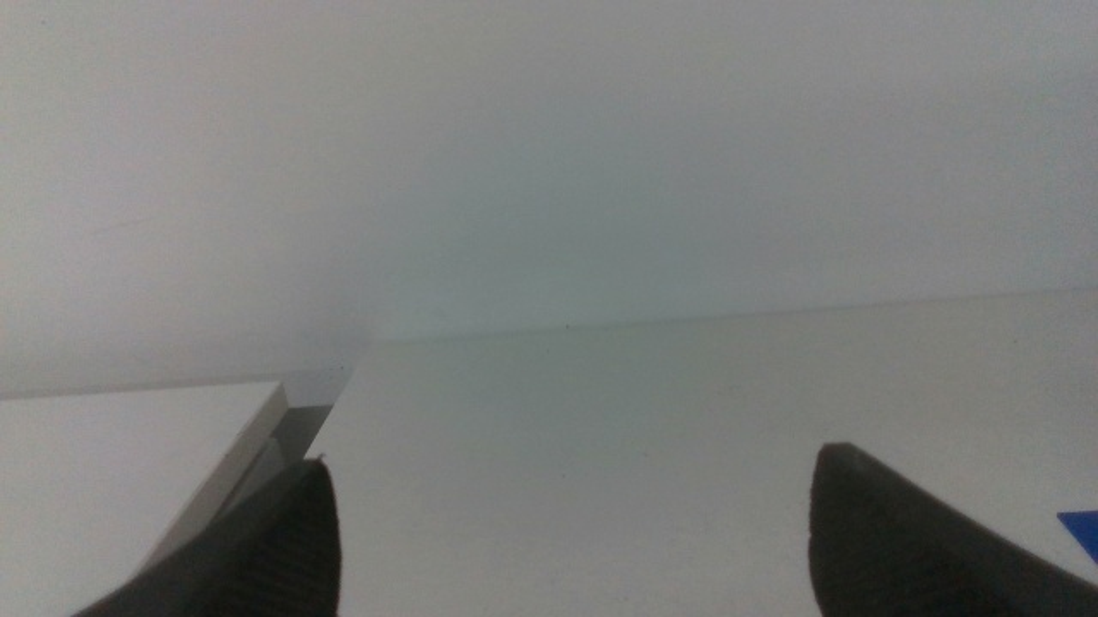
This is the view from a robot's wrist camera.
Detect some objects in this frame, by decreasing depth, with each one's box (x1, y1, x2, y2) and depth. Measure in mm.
1. white table: [0, 382, 287, 617], 504 mm
2. white table: [312, 291, 1098, 617], 463 mm

